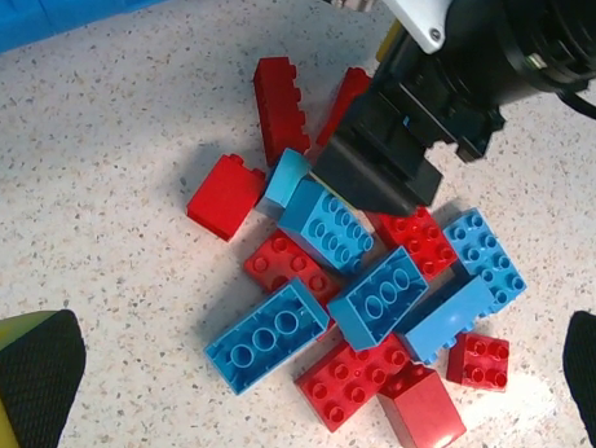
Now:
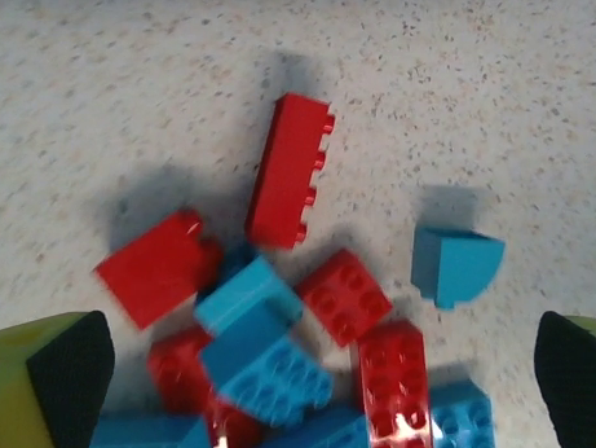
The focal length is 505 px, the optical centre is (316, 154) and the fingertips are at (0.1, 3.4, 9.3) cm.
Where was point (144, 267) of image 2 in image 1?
[216, 196]
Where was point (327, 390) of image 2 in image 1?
[369, 239]
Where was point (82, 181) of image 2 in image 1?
[149, 175]
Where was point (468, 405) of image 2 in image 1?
[465, 216]
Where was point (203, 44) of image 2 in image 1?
[192, 62]
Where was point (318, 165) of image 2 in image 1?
[298, 98]
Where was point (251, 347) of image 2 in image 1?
[308, 200]
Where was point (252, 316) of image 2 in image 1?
[302, 186]
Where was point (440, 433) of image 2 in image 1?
[455, 240]
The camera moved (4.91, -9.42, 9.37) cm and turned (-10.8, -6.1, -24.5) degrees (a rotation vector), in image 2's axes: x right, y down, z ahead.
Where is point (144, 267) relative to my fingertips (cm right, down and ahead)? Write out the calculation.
Match in image 1: (216, 196)
Lens distortion: small
With the camera's turn undone = (216, 196) rotated by (10.8, 6.1, 24.5) degrees = (281, 70)
Parallax in y = 70 - 267 = -197 px
Pixels from centre = 70 - 154 = -84 px
Depth = (focal length · move down - pixels from centre · move ahead) / parallax = (505 · (-9.42) - (-84) · 9.37) / (-197) = (-4757.1 - (-787.08)) / (-197) = -3970.02 / (-197) = 20.2 cm
Right of the camera = (x - centre x) · depth / focal length = (144 - 316) · 20.2 / 505 = -6.9 cm
Down from the camera = (y - centre y) · depth / focal length = (267 - 154) · 20.2 / 505 = 4.5 cm
Offset = (right, down, depth) - fingertips = (-6.9, 4.5, 20.2) - (0.1, 3.4, 9.3) = (-7.0, 1.1, 10.9) cm
Between the fingers? no
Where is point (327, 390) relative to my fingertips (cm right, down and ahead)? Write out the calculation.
Match in image 1: (369, 239)
Lens distortion: small
With the camera's turn undone = (369, 239) rotated by (10.8, 6.1, 24.5) degrees = (401, 172)
Parallax in y = 172 - 390 = -218 px
Pixels from centre = 172 - 154 = 18 px
Depth = (focal length · move down - pixels from centre · move ahead) / parallax = (505 · (-9.42) - 18 · 9.37) / (-218) = (-4757.1 - 168.66) / (-218) = -4925.76 / (-218) = 22.6 cm
Right of the camera = (x - centre x) · depth / focal length = (327 - 316) · 22.6 / 505 = 0.5 cm
Down from the camera = (y - centre y) · depth / focal length = (390 - 154) · 22.6 / 505 = 10.6 cm
Offset = (right, down, depth) - fingertips = (0.5, 10.6, 22.6) - (0.1, 3.4, 9.3) = (0.4, 7.2, 13.3) cm
Between the fingers? no
